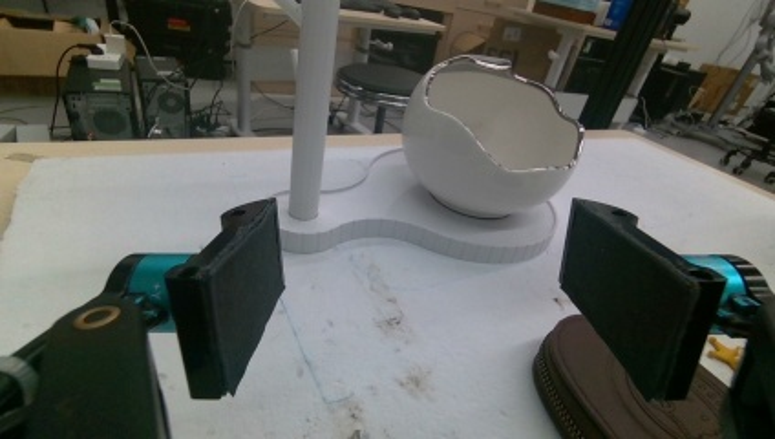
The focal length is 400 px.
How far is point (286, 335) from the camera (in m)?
0.204
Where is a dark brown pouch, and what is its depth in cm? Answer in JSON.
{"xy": [596, 405], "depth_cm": 16.9}
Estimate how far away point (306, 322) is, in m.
0.213
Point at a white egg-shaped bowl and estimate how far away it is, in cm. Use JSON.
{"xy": [499, 167], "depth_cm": 25.8}
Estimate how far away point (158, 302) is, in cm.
7.4
